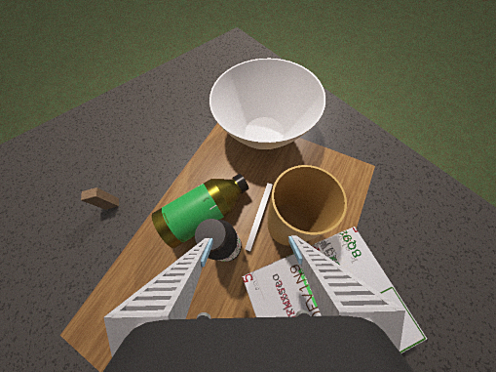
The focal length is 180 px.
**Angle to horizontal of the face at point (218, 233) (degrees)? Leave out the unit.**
1

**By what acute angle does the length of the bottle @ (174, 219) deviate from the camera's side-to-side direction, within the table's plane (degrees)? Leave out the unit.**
33

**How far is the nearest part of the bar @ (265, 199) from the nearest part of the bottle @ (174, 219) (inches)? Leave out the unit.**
1.1

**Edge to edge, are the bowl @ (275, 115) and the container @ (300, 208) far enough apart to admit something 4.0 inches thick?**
no

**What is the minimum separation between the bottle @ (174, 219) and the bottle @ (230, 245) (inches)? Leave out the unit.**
0.5

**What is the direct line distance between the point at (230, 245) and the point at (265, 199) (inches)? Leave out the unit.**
4.7

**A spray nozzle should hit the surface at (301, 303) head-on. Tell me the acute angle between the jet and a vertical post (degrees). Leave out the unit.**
0

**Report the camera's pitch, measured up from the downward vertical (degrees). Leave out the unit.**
23

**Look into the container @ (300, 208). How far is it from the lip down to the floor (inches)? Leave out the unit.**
4.8

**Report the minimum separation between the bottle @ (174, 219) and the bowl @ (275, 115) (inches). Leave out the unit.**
1.8

